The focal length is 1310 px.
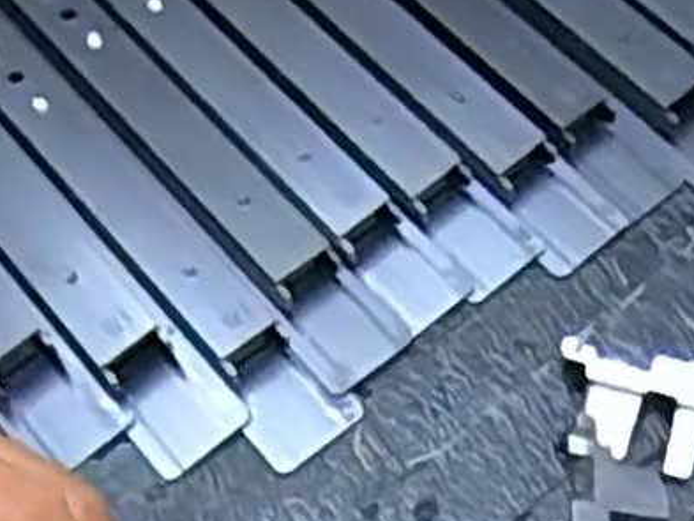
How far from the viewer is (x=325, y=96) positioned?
0.352 m

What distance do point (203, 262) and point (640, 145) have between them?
0.118 m

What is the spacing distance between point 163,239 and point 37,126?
49 millimetres

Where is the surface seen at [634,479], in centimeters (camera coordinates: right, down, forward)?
(6.6, 5.0, 29.5)

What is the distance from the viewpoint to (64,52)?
36.0 cm

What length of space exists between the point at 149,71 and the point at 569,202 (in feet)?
0.384

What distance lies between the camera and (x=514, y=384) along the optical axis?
0.316 m

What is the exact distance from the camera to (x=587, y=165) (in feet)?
1.118

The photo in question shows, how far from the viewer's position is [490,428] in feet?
1.020

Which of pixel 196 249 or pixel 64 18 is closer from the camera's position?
pixel 196 249

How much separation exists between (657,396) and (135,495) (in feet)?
0.406

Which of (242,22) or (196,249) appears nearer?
(196,249)

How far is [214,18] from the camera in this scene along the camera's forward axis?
0.364 meters

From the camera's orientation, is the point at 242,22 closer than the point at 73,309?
No

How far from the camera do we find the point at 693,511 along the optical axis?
0.971 feet

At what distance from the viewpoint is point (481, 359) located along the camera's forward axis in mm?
320

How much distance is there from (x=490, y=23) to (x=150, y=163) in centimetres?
9.9

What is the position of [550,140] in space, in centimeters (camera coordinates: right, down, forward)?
(5.3, -3.1, 33.8)

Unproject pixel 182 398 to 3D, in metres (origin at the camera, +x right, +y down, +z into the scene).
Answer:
(-0.040, 0.034, 0.322)

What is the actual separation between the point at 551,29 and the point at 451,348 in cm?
9.7

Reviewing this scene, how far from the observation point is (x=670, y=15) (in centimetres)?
35.8
